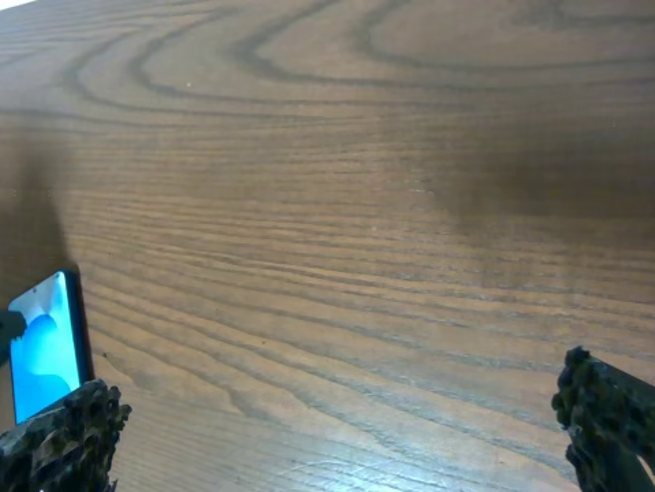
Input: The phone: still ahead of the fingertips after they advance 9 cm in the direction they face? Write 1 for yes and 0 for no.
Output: 1
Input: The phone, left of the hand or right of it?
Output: left
